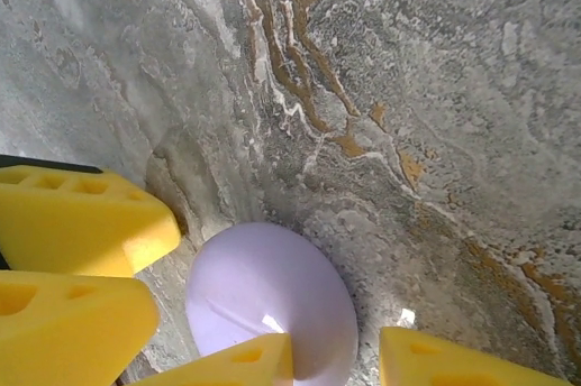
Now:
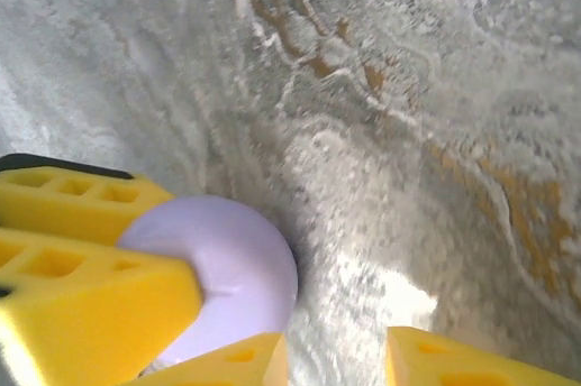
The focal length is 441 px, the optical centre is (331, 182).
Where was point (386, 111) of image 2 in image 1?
[422, 202]
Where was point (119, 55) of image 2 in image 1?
[115, 95]
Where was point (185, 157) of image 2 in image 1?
[188, 209]
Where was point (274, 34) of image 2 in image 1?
[297, 104]
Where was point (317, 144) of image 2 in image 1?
[341, 221]
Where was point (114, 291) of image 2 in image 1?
moved
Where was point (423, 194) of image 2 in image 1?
[458, 289]
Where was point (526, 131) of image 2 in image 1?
[578, 247]
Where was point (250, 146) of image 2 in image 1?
[263, 210]
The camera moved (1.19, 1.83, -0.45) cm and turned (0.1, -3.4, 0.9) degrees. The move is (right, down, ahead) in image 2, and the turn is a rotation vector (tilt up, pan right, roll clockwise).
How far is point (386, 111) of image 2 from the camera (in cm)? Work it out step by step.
In image 1: (422, 202)
Lens distortion: small
With the camera's turn undone = (422, 202) rotated by (-0.1, 3.4, -0.9) degrees = (450, 201)
Disparity in y = 201 - 111 = 90 px
Pixels from centre = 201 - 182 = 19 px
Depth = (focal length * move down - pixels from centre * move ahead) / disparity = (441 * 1.83 - 19 * (-0.45)) / 90 = (807.03 - (-8.55)) / 90 = 815.58 / 90 = 9.1 cm
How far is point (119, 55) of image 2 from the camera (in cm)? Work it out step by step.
In image 1: (115, 95)
Lens distortion: small
With the camera's turn undone = (115, 95) rotated by (-0.1, 3.4, -0.9) degrees = (145, 101)
Disparity in y = 101 - 55 = 46 px
Pixels from centre = 101 - 182 = -81 px
Depth = (focal length * move down - pixels from centre * move ahead) / disparity = (441 * 1.83 - (-81) * (-0.45)) / 46 = (807.03 - 36.45) / 46 = 770.58 / 46 = 16.8 cm
